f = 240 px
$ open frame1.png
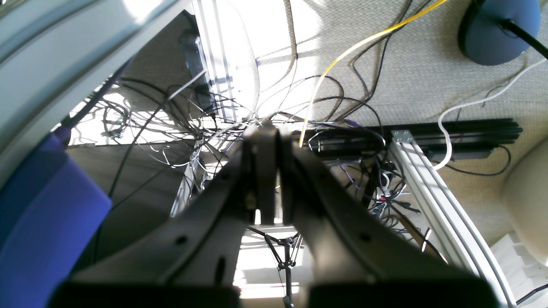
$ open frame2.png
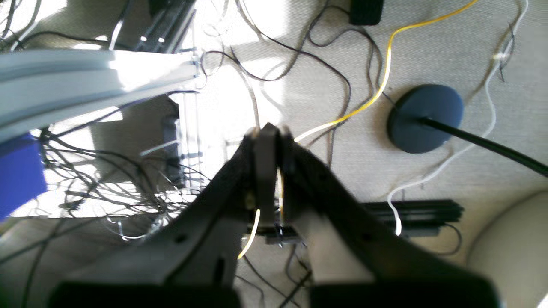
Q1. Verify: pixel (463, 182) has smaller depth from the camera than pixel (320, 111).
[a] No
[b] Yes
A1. [a] No

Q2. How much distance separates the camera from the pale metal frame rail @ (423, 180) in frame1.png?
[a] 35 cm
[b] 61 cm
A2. [b] 61 cm

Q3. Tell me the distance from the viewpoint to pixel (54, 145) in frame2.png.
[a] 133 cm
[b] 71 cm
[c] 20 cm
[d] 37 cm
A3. [b] 71 cm

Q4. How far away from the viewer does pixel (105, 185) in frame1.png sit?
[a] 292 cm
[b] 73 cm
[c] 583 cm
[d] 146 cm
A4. [b] 73 cm

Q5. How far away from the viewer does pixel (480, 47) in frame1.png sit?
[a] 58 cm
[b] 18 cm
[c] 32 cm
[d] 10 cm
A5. [a] 58 cm

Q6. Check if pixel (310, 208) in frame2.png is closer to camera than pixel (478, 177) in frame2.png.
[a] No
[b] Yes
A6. [b] Yes

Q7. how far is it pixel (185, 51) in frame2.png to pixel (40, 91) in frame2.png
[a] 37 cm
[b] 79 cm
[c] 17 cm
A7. [a] 37 cm

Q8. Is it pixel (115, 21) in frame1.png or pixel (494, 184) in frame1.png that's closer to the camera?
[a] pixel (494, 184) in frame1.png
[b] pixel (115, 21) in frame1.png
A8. [b] pixel (115, 21) in frame1.png

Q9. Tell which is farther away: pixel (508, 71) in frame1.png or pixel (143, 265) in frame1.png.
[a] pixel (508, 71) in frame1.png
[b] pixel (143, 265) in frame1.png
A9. [a] pixel (508, 71) in frame1.png

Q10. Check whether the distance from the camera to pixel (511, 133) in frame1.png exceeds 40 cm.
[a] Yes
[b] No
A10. [a] Yes

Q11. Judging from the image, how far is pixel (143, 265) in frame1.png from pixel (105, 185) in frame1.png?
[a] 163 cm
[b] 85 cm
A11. [b] 85 cm

